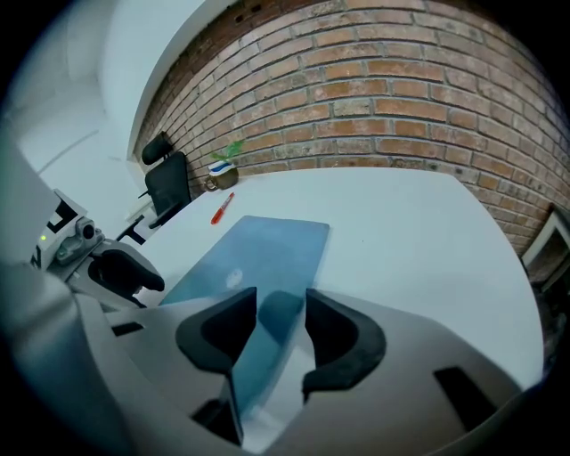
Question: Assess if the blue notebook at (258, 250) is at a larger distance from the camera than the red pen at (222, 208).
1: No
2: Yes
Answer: 1

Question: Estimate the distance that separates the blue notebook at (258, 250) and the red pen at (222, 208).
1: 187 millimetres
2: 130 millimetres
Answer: 1

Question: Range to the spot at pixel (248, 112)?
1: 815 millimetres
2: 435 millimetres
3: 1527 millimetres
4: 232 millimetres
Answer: 2

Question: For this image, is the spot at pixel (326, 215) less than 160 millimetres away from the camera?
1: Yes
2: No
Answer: 2

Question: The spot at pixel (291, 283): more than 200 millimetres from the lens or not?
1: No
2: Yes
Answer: 1

